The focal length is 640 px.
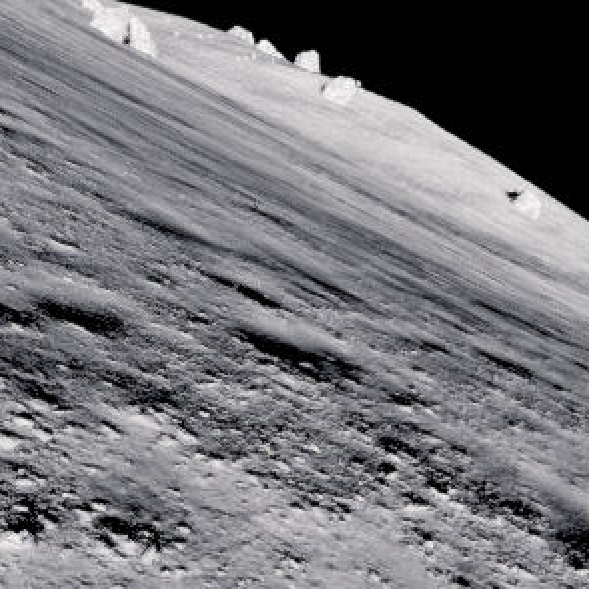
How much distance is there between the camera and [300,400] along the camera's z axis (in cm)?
332

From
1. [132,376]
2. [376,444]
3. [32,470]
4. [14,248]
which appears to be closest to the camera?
[32,470]

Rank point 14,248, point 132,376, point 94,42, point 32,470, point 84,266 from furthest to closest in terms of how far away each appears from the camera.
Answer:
point 94,42 → point 84,266 → point 14,248 → point 132,376 → point 32,470

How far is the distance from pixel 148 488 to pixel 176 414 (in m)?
0.58

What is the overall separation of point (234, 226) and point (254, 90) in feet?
199

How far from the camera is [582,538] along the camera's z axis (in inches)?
131

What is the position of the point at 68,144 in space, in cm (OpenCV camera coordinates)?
(-242, -156, 717)

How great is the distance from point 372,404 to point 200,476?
5.92 feet

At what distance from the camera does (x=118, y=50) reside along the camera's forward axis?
44281 mm

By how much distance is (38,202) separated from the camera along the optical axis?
4511 mm

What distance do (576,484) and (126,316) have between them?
3.15 m

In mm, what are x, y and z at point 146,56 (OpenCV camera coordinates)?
(-11476, -18041, 52893)

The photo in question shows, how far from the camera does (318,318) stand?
16.9 feet

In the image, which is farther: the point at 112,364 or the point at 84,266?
the point at 84,266

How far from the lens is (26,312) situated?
9.11 feet

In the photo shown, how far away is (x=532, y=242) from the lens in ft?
194

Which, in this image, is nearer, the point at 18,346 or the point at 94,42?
the point at 18,346

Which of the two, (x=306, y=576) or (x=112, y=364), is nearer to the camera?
(x=306, y=576)

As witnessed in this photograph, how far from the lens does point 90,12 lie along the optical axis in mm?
66292

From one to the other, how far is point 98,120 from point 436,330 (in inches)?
254

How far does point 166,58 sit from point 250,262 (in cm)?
5778

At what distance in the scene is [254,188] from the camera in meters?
12.1

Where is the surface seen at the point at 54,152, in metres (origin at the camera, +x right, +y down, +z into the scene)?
(-2.30, -1.32, 6.40)
